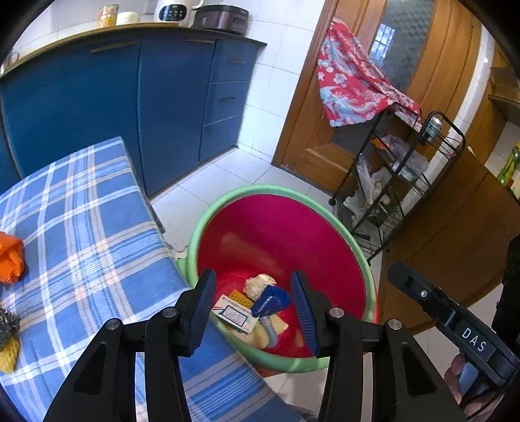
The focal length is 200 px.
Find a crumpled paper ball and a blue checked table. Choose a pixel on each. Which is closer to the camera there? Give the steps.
Crumpled paper ball: at (258, 284), depth ~ 41.0 cm
Blue checked table: at (91, 234), depth ~ 15.9 cm
Comparison: 15.9 < 41.0
Closer to the camera: blue checked table
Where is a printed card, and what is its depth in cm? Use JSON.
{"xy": [234, 316], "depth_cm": 36.0}
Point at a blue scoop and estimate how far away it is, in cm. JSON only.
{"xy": [271, 302], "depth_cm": 38.1}
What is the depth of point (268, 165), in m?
1.325
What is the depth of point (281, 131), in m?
1.166
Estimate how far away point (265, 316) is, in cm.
38.1
